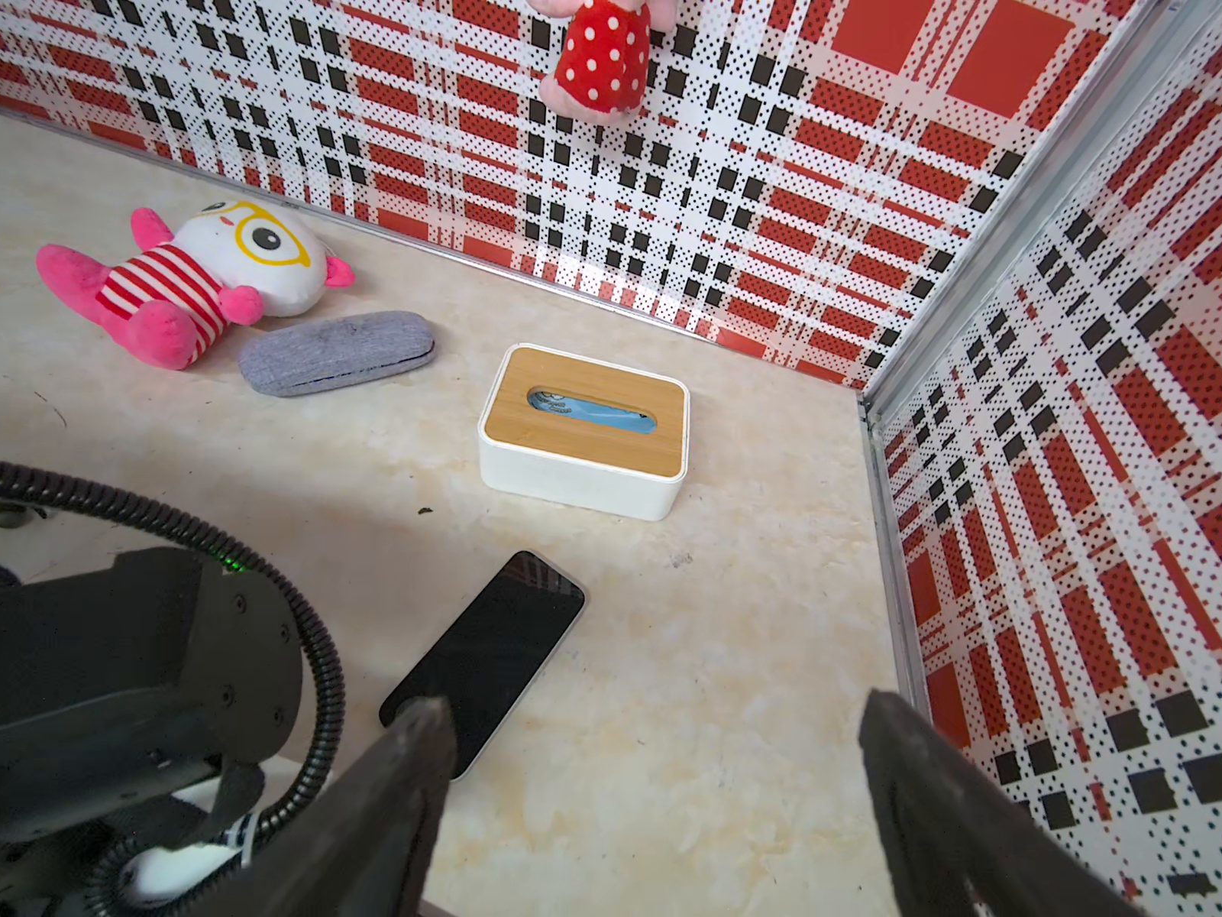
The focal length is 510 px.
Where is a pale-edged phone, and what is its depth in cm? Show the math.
Position in the image: (489, 659)
Endpoints: (446, 629), (526, 689)
Apparent span = √((526 − 446)² + (689 − 629)²) = 100 px
Physical span ≈ 7.1 cm
Depth = focal length × physical span ÷ apparent span = 510 × 7.1 ÷ 100 = 36.2 cm
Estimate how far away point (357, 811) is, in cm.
6.9
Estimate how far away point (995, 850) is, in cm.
6.2
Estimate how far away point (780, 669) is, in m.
0.42
